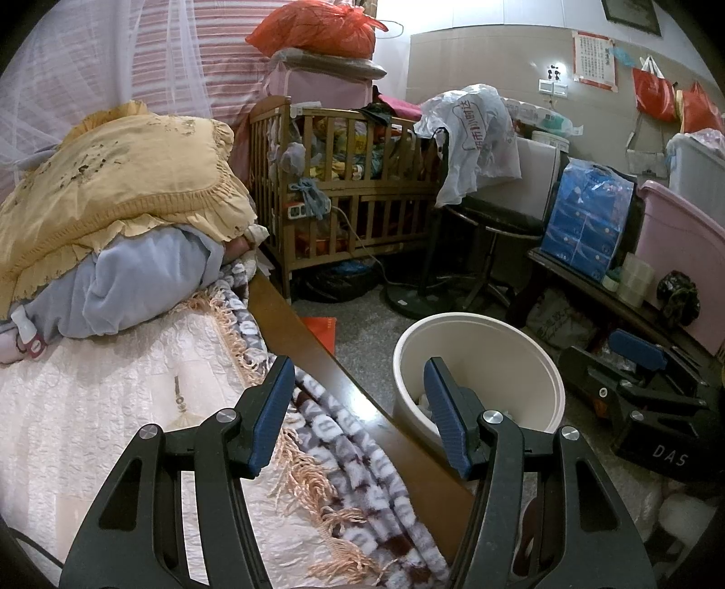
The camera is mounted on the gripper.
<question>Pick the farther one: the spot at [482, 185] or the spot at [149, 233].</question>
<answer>the spot at [482, 185]</answer>
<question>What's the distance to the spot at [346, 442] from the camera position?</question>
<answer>roughly 23.6 cm</answer>
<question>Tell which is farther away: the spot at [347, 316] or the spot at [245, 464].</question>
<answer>the spot at [347, 316]</answer>
